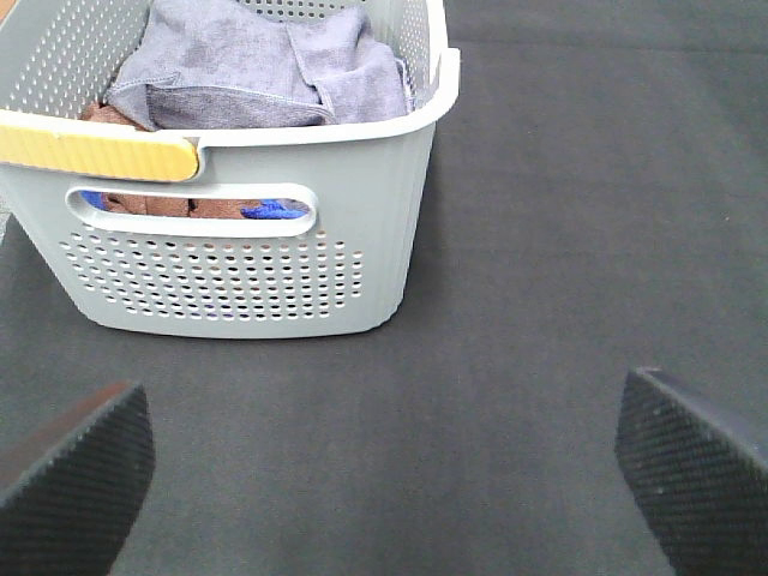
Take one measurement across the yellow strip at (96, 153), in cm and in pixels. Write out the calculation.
Actual size ≈ 2.5 cm
Opposite edges: (94, 177), (100, 124)
Apparent size = √((100 - 94)² + (177 - 124)²) = 53 px
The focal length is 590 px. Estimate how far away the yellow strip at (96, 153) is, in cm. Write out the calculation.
Depth = focal length × actual size / apparent size = 590 × 2.5 / 53 = 27.8 cm
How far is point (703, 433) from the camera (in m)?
0.094
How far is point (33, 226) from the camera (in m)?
0.324
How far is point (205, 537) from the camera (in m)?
0.334
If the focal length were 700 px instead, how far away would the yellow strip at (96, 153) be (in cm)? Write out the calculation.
Depth = focal length × actual size / apparent size = 700 × 2.5 / 53 = 33.0 cm
